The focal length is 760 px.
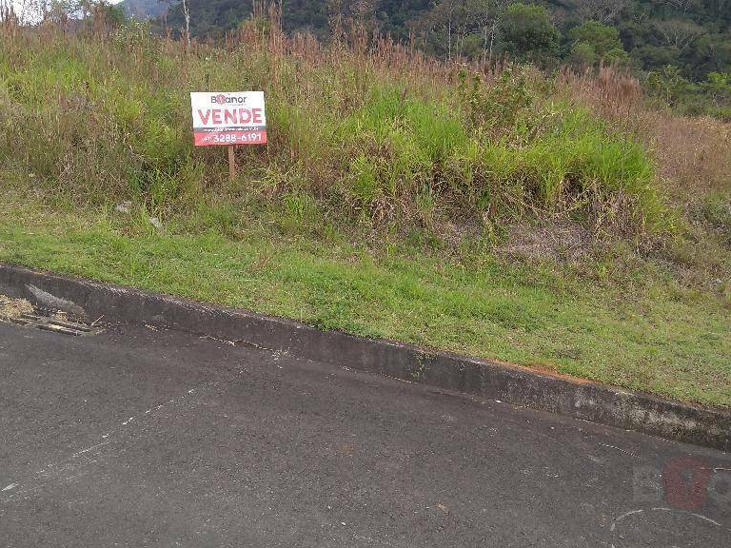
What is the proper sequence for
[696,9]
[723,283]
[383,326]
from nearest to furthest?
[383,326], [723,283], [696,9]

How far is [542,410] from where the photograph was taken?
4.83m

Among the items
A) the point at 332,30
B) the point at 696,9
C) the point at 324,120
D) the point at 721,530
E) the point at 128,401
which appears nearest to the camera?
the point at 721,530

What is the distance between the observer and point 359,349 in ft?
17.4

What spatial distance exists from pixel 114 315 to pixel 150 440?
2.21m

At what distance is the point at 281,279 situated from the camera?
21.2 feet

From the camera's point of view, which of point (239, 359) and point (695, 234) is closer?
point (239, 359)

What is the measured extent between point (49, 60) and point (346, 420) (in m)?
8.76

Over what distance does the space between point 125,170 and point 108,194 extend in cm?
34

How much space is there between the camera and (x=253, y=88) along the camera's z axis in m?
9.60

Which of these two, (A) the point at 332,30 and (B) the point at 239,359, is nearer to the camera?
(B) the point at 239,359

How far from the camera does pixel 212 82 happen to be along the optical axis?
970cm

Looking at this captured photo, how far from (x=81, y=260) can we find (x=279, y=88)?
3874 mm

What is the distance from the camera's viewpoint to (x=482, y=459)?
13.4ft

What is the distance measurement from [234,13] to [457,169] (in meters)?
22.4

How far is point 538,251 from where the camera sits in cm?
738

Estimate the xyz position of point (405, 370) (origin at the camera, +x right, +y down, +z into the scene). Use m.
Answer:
(0.27, 0.65, 5.18)

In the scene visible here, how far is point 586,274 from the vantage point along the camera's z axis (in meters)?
7.06

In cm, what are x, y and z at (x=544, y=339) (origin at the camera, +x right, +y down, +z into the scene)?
(131, 48, 556)

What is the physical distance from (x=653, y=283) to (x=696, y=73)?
52.3 feet

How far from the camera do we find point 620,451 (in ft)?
14.2

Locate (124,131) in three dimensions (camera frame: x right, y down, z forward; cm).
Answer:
(-293, -173, 929)

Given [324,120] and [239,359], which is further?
[324,120]
